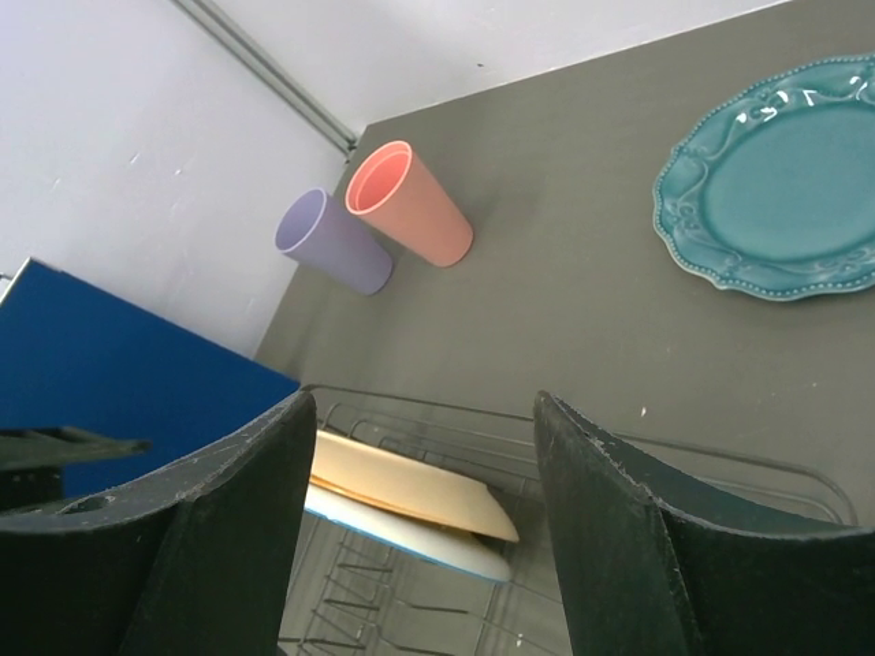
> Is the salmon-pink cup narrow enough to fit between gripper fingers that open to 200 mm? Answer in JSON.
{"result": true}
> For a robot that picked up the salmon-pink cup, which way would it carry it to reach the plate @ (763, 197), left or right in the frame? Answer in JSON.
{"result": "right"}
